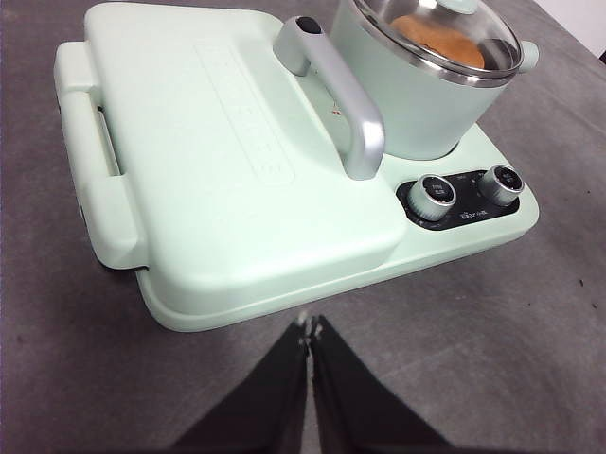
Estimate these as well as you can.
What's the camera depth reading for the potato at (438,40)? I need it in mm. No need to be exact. Close to 354 millimeters.
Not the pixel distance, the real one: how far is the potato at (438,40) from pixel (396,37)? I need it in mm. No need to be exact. Best guess: 65 millimeters.
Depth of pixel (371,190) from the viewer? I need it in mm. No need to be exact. Roughly 288 millimeters.
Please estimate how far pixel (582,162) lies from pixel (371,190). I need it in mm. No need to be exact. About 449 millimeters, straight-line.
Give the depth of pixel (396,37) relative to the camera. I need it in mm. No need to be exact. About 310 millimeters.
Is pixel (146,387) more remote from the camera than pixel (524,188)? no
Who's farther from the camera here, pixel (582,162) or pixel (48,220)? Pixel (582,162) is the more distant one.
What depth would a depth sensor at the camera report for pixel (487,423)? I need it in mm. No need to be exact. It's roughly 317 millimeters from the lens.
